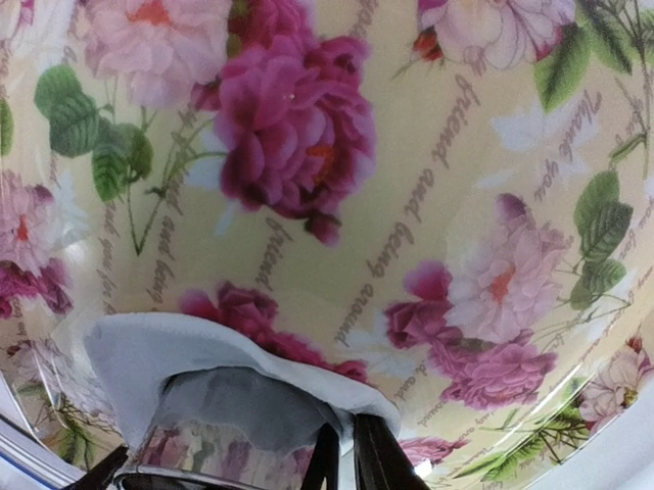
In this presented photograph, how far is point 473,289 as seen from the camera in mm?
70

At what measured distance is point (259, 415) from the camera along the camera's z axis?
7.3cm

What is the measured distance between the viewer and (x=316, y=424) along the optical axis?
7.9 centimetres

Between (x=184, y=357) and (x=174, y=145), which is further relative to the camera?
(x=184, y=357)

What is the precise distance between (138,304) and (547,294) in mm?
99

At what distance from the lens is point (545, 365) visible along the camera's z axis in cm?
8.3

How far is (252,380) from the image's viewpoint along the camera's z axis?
8.1 centimetres

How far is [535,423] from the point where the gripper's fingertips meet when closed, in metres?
0.08

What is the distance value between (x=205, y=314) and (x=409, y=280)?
47 mm

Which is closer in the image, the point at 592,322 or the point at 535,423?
the point at 592,322

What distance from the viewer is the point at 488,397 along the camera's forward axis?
8.9 cm

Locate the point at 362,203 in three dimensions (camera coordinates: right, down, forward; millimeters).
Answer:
(8, -7, 63)

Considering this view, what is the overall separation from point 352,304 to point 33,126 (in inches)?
3.36

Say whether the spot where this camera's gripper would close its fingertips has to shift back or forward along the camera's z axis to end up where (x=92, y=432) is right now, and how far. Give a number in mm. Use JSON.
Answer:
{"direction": "forward", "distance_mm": 30}

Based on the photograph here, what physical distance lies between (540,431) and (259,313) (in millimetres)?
113

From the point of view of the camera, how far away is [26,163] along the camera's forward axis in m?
0.07

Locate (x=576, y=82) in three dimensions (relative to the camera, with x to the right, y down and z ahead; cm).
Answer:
(4.8, -3.1, 4.9)

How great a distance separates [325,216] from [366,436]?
5.3 cm

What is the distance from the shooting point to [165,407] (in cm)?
7.6

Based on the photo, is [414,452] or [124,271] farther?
[414,452]

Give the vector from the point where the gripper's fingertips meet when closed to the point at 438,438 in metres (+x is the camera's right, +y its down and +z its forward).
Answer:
(0.037, 0.013, 0.006)

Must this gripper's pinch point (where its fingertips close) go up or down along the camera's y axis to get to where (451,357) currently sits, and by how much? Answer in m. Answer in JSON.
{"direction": "up", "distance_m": 0.023}

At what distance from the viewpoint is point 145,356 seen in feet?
0.28

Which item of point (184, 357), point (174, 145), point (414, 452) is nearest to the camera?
point (174, 145)

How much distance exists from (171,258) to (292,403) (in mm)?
44

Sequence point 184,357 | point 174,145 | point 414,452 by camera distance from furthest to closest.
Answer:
1. point 414,452
2. point 184,357
3. point 174,145

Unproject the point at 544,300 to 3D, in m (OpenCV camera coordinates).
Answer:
(0.053, 0.013, 0.071)
